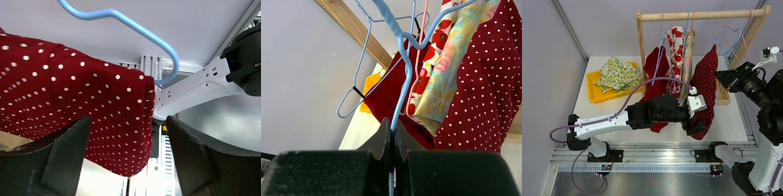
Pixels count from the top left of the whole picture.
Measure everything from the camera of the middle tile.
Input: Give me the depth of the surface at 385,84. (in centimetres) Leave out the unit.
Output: 42.7
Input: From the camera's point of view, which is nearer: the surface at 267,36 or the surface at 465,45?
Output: surface at 465,45
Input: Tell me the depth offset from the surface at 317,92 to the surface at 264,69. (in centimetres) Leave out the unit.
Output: -18.2
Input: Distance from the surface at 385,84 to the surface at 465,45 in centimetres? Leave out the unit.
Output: 20.6
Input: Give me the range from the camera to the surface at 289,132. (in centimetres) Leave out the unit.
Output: 80.3
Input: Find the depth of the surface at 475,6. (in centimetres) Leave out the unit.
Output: 36.2
